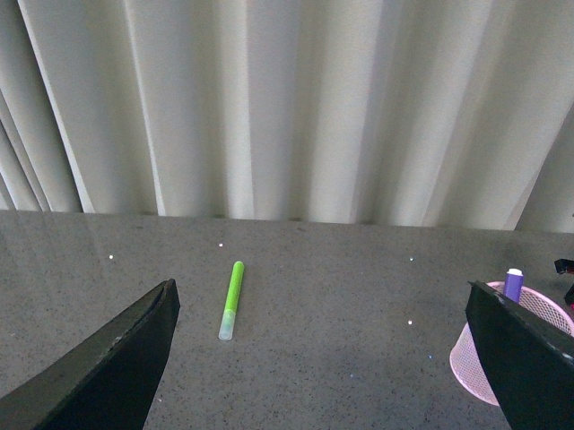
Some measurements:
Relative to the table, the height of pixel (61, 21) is 31.2cm.
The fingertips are 28.1cm off the table.
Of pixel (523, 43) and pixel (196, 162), pixel (523, 43) is higher.
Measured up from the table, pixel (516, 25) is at 33.3cm.
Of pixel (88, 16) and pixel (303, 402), pixel (88, 16) is higher.
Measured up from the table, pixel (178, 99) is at 21.1cm.
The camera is 35.2cm above the table.
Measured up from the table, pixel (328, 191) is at 6.5cm.
